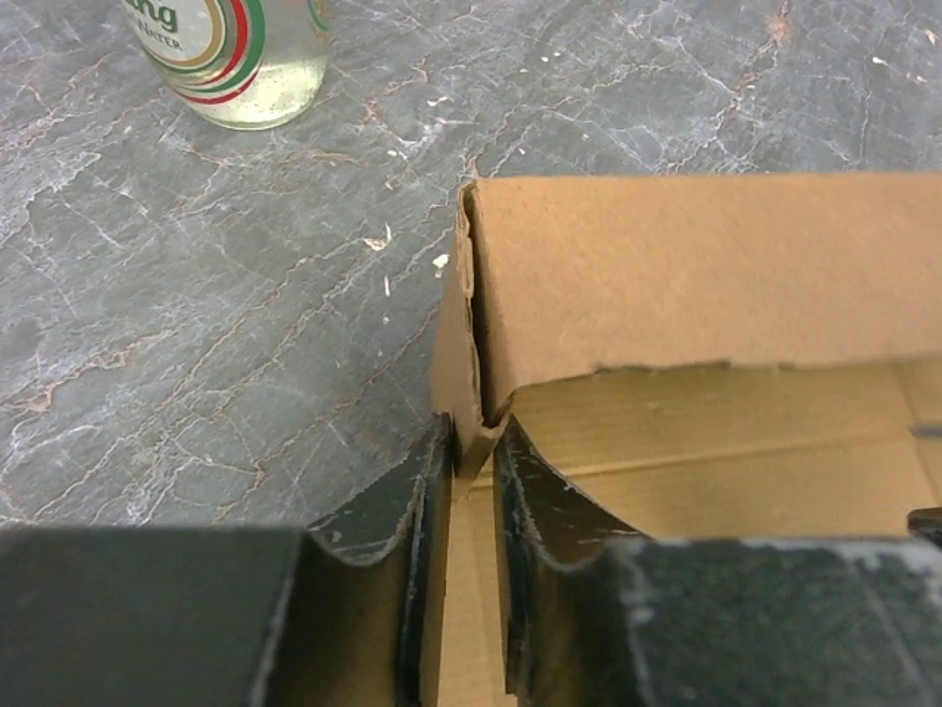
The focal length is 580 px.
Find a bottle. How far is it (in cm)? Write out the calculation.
Position in the image: (243, 59)
Edge pixels: (155, 64), (326, 64)
Size in pixels = 326 - 155 = 171 px
True size ~ 5.6 cm
Depth = focal length * true size / size in pixels = 580 * 5.6 / 171 = 19.0 cm
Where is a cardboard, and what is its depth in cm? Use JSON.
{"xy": [714, 346], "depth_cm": 10.8}
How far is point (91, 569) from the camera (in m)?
0.034
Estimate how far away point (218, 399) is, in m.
0.182
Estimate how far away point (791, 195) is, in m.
0.126
